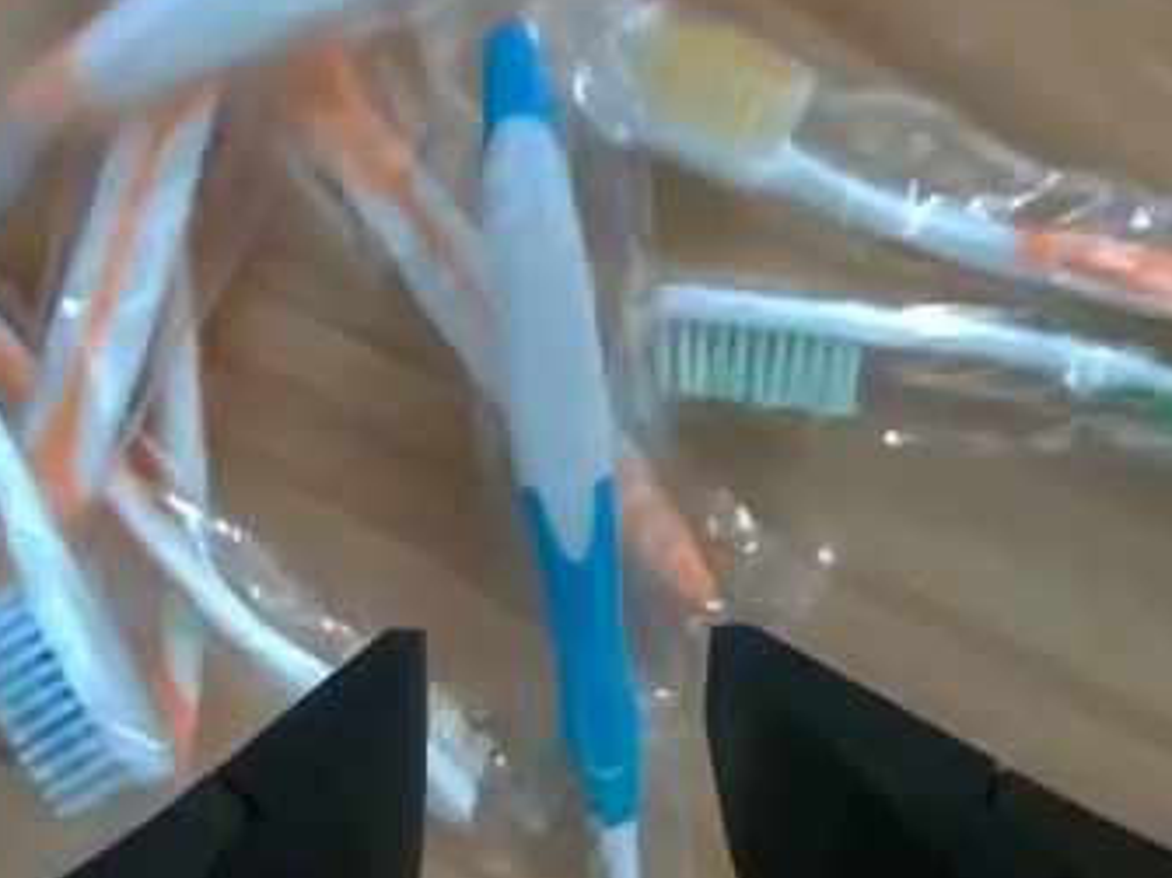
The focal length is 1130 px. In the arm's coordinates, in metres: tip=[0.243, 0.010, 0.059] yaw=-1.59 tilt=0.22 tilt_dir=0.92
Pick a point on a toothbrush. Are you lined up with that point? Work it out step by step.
Toothbrush: at (544, 292)
Going straight down, the gripper lands at: (617, 516)
Error right in the picture ≈ -0.012 m
Error up in the picture ≈ 0.032 m
Picture right, in the arm's axes = (cos(yaw), sin(yaw)) = (cos(-1.59), sin(-1.59)) = (-0.019, -1.000)
Picture up, in the arm's axes = (-sin(yaw), cos(yaw)) = (1.000, -0.019)
Move = error right × picture right + error up × picture up = -0.012 × (-0.019, -1.000) + 0.032 × (1.000, -0.019) = (0.032, 0.011) m
Target = tip + move = (0.243, 0.010) + (0.032, 0.011) = (0.275, 0.021) m
Length of the move = √(0.032² + 0.011²) = 0.034 m
Lined up (within 0.02 m)? 0.034 ≥ 0.02, so no
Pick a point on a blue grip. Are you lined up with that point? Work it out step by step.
Blue grip: at (599, 704)
Going straight down, the gripper lands at: (617, 516)
Error right in the picture ≈ -0.002 m
Error up in the picture ≈ -0.029 m
Picture right, in the arm's axes = (cos(yaw), sin(yaw)) = (cos(-1.59), sin(-1.59)) = (-0.019, -1.000)
Picture up, in the arm's axes = (-sin(yaw), cos(yaw)) = (1.000, -0.019)
Move = error right × picture right + error up × picture up = -0.002 × (-0.019, -1.000) + (-0.029) × (1.000, -0.019) = (-0.029, 0.003) m
Target = tip + move = (0.243, 0.010) + (-0.029, 0.003) = (0.214, 0.013) m
Length of the move = √((-0.029)² + 0.003²) = 0.029 m
Lined up (within 0.02 m)? 0.029 ≥ 0.02, so no
